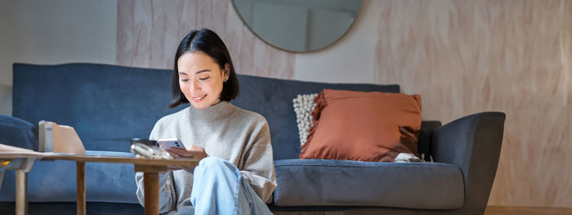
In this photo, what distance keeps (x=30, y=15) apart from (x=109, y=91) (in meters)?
0.71

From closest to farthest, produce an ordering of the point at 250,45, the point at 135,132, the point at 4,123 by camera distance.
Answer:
1. the point at 4,123
2. the point at 135,132
3. the point at 250,45

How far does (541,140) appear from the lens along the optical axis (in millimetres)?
3016

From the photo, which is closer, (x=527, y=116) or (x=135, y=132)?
(x=135, y=132)

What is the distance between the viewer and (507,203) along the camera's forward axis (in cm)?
301

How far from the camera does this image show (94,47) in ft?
8.77

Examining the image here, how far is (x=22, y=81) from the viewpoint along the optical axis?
2230 millimetres

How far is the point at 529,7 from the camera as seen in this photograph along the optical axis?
120 inches

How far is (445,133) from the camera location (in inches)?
84.3

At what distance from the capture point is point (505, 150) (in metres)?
3.01

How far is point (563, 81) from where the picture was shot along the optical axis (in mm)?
3051

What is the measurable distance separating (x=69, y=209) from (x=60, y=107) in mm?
602

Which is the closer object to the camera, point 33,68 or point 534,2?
point 33,68

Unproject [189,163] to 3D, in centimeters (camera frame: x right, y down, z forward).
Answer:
(-18, 10, 95)

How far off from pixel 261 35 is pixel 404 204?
1.37 metres

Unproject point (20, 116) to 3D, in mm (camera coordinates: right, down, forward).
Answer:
(-1120, 38, 2189)

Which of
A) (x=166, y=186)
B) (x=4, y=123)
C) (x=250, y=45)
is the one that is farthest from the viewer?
(x=250, y=45)

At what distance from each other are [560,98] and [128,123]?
2425 millimetres

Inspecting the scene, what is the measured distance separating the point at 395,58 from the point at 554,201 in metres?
1.23

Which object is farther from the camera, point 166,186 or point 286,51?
point 286,51

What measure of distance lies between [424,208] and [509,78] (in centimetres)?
151

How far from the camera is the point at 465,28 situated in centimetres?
303

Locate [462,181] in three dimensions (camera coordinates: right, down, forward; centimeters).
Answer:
(64, 27, 189)
